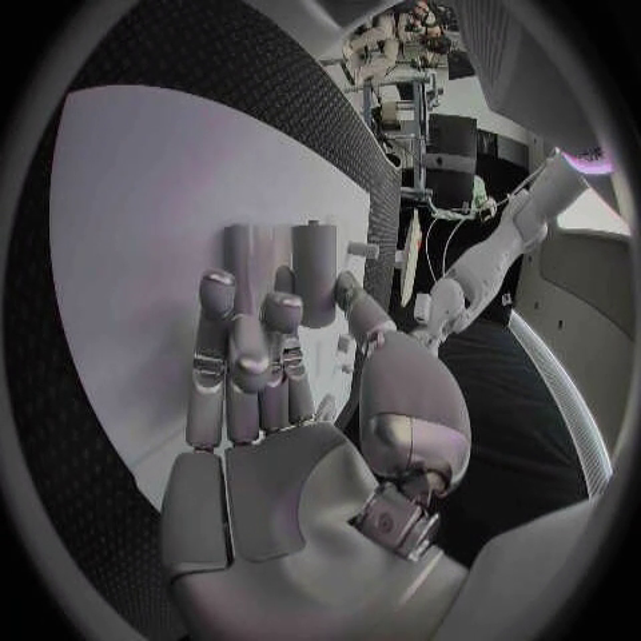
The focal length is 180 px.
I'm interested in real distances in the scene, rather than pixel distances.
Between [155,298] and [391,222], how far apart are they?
574mm

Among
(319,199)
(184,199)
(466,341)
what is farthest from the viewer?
(466,341)

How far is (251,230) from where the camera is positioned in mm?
106

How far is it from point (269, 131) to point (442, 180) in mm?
1260

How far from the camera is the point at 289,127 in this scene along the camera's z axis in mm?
122

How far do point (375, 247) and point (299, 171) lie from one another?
0.415 feet

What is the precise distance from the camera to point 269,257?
0.128 metres

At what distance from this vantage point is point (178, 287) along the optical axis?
3.31 inches

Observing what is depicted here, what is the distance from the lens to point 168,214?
2.76 inches

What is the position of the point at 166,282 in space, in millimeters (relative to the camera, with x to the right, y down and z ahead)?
(-83, -17, 77)

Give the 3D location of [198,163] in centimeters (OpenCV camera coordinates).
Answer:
(-6.9, -7.3, 7.5)

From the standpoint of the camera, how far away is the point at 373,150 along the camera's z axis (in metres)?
0.288

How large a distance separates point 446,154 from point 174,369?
1.374 m

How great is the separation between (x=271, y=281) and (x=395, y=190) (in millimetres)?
554

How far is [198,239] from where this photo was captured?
0.290 feet

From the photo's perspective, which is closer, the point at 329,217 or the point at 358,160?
the point at 329,217

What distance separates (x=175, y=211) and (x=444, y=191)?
4.408ft

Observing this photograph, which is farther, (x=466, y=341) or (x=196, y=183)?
(x=466, y=341)

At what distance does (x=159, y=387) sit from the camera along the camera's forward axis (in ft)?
0.265

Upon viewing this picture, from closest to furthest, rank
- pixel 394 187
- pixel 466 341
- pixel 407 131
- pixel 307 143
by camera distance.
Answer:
pixel 307 143 < pixel 394 187 < pixel 407 131 < pixel 466 341

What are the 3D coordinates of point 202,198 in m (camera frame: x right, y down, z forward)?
(-0.067, -0.058, 0.084)

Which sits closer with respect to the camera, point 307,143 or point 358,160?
point 307,143

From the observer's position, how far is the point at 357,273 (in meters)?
0.300
